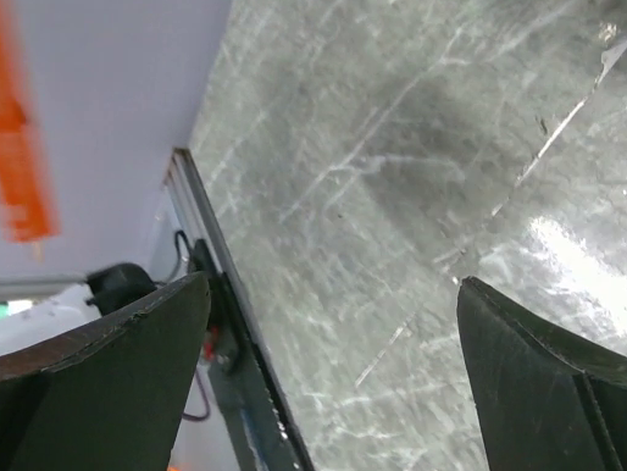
the point at (231, 387) depth (from camera)	607 mm
the point at (444, 0) vs the point at (162, 348) nearer camera	the point at (162, 348)
farther-by the point at (527, 111) vs the point at (487, 427)	162 mm
distance camera to the point at (551, 126)	264 mm
measured distance the point at (551, 126) to the point at (162, 348)	244 mm
sensor-to-point at (537, 467) distance	83 mm
